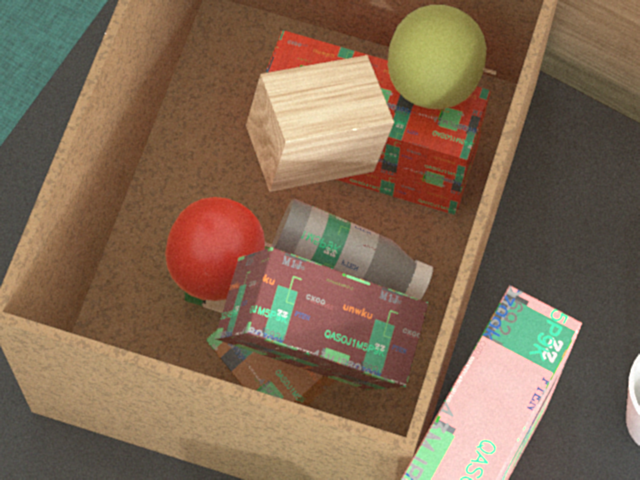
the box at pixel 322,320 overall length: 0.14 metres
